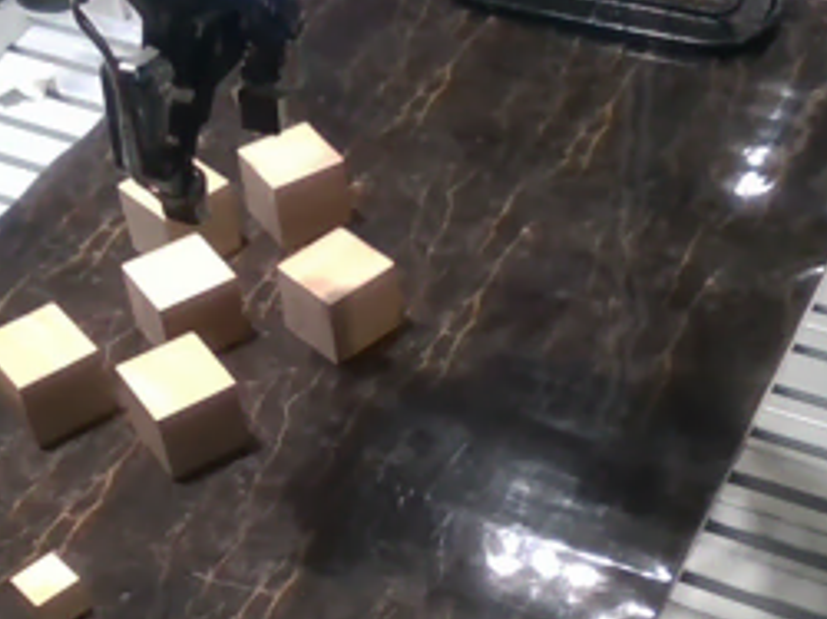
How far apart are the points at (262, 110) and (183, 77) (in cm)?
10.3
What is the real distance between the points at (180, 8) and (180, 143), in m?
0.070
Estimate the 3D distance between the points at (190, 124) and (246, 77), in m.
0.090
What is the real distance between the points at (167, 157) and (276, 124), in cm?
11.5
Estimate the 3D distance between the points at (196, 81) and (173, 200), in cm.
6.4
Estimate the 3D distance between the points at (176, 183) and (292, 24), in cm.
12.0
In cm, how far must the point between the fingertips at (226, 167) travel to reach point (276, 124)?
4.3
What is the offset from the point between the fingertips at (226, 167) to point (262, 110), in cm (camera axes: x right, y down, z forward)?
1.8, -3.5, 1.7
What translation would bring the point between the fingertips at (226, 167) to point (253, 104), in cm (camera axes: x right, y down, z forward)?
1.3, -3.9, 1.7
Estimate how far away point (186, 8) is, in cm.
72.8
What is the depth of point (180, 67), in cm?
75.2
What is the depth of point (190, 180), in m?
0.792
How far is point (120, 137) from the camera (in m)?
0.755
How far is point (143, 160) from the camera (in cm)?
76.0
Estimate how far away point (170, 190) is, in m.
0.789
